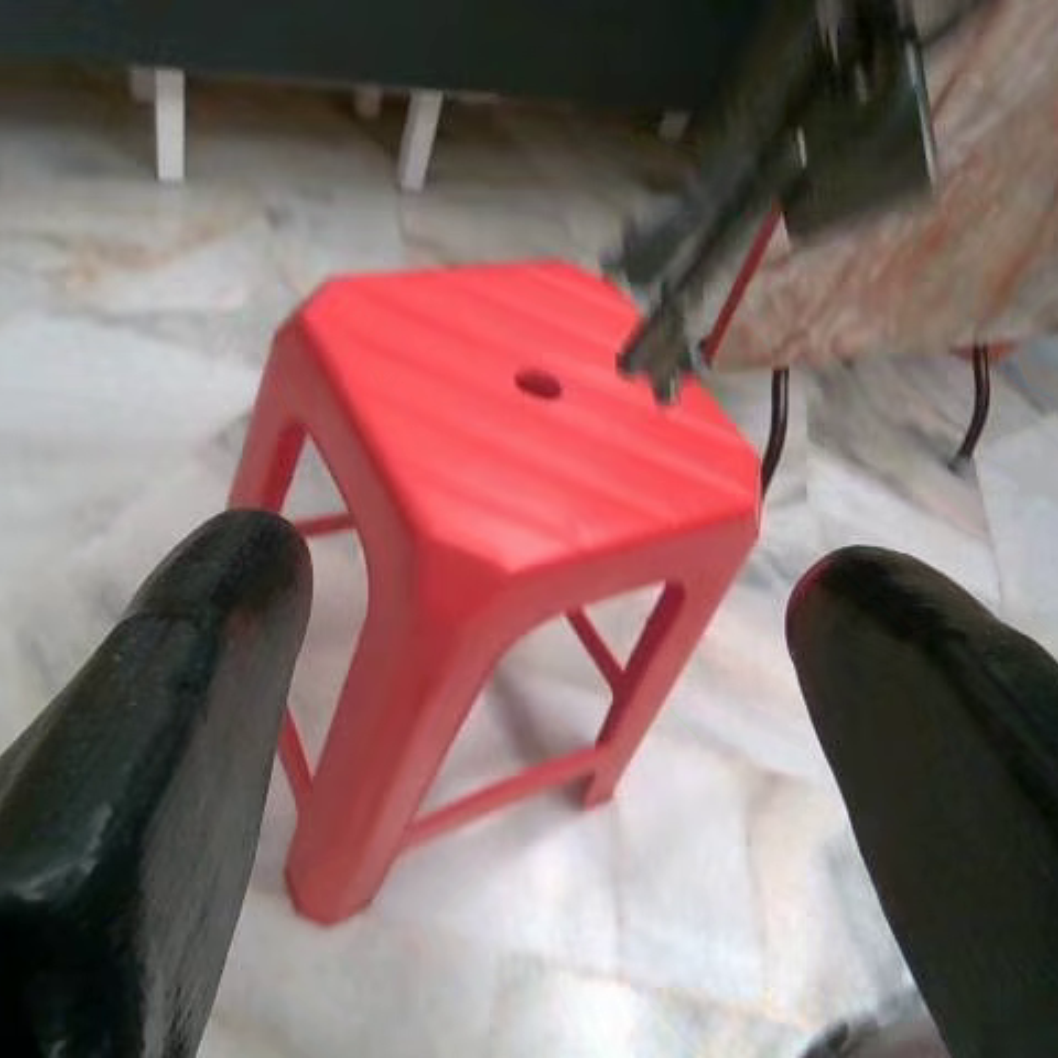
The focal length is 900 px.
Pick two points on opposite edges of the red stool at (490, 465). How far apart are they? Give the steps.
True size ~ 43.3 cm
Endpoints: (461, 270), (539, 786)
Apparent size = sqrt((539 - 461)**2 + (786 - 270)**2) = 522 px
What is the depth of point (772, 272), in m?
0.94
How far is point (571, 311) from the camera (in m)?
0.67
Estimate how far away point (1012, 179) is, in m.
1.03
